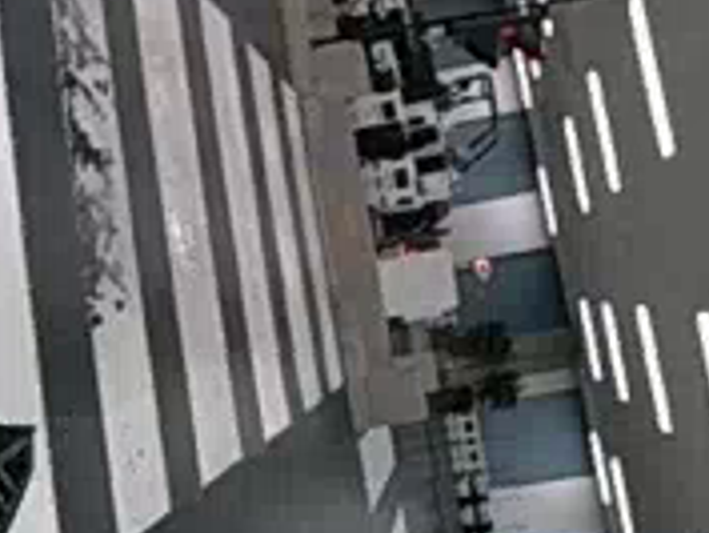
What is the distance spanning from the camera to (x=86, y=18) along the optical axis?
2.793 meters

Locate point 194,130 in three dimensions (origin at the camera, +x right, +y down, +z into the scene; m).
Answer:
(-0.708, -0.606, 3.810)

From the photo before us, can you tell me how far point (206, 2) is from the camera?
438.4cm

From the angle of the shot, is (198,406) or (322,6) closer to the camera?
(198,406)

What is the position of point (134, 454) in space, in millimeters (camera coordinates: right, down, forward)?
(-663, 562, 2676)

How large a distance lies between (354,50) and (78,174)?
4676 mm

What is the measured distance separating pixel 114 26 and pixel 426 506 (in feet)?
28.984

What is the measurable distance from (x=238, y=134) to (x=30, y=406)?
4.003 m

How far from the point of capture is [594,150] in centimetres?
942.2

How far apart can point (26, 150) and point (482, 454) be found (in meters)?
13.889

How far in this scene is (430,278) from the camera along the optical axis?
355.67 inches

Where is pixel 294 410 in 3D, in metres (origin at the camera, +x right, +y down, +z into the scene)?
(-0.326, 0.772, 4.807)

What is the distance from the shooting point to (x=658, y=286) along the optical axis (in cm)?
770.8

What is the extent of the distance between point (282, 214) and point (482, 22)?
2.448 meters

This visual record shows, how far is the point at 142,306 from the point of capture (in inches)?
114.70

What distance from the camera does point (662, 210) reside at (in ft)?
23.145

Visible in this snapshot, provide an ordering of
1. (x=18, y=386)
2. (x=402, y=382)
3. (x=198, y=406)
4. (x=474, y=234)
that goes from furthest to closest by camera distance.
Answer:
(x=474, y=234), (x=402, y=382), (x=198, y=406), (x=18, y=386)

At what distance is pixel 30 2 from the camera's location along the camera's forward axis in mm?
2417

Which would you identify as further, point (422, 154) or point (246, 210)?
point (422, 154)

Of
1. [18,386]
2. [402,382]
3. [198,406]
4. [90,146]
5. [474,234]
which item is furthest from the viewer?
[474,234]

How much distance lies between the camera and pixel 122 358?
268.7 cm

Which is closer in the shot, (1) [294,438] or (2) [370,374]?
(1) [294,438]

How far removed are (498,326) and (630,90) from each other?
27.406 feet
